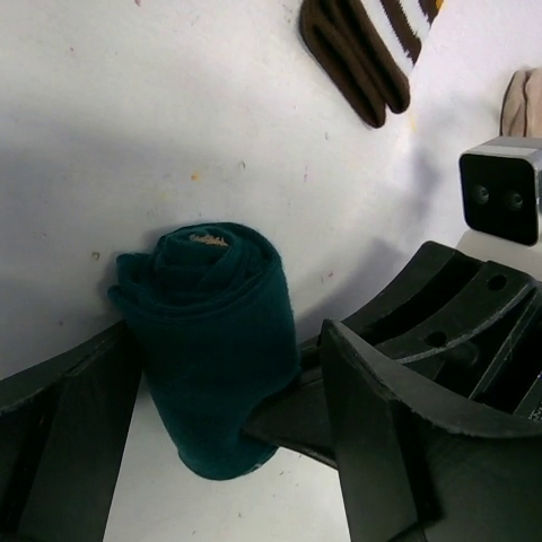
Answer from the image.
Query: I need to know whether the brown sock at (366, 42) is less than 30 cm from the hand's fingertips. Format: JSON
Result: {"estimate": true}
